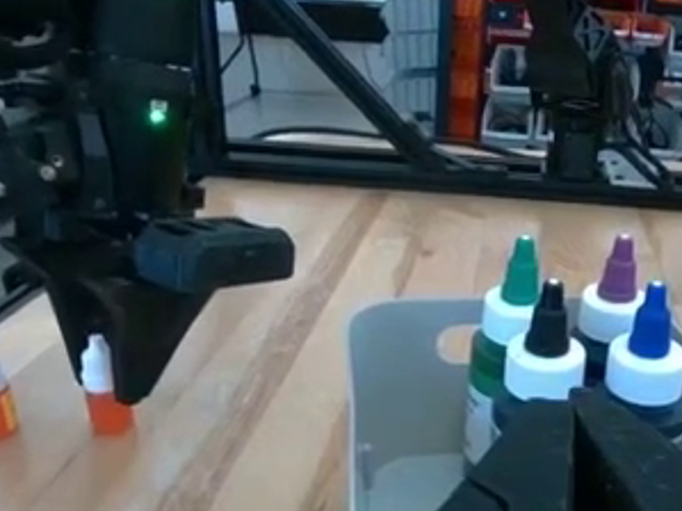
Query: Pixel (x=254, y=83) vs pixel (x=372, y=336): is the first one nearer the camera? Write 1 for yes and 0 for no.
Result: 0
Query: depth from camera for pixel (x=204, y=174)
Report lengths in cm.
Result: 75.5 centimetres
Query: Where along the depth axis is pixel (x=391, y=238), counting from the camera, in cm?
Result: 60.2 centimetres
Query: What is the distance between the camera and pixel (x=137, y=434), in cm?
Result: 37.6 centimetres
Query: Give the depth of pixel (x=404, y=3) relative to the camera. Report lengths in cm.
Result: 249.1 centimetres
